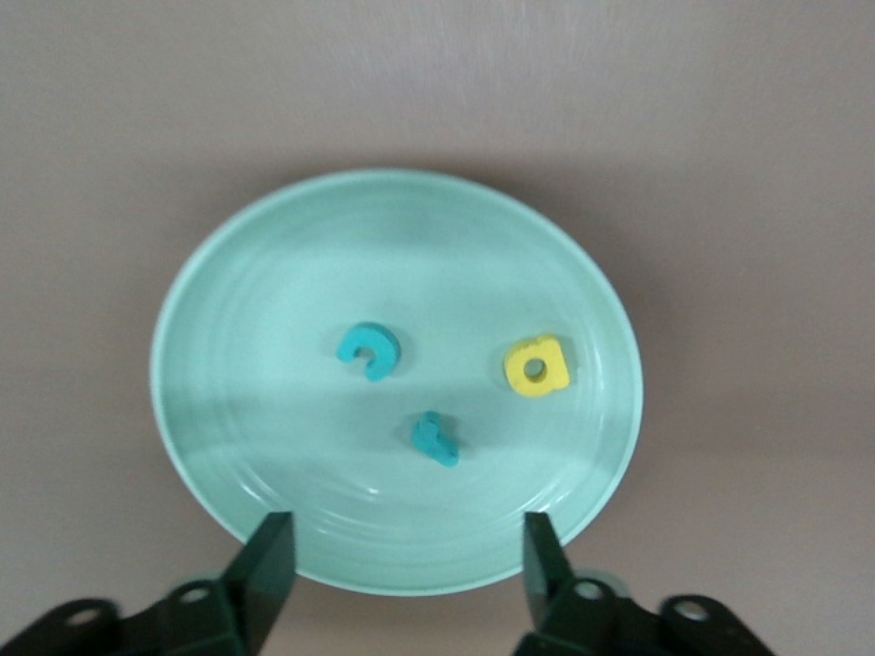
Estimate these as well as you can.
Query: How distant is the glossy round green plate at x=248, y=274 from the gripper fingertips? Answer in m. Leave out the unit.
Result: 0.117
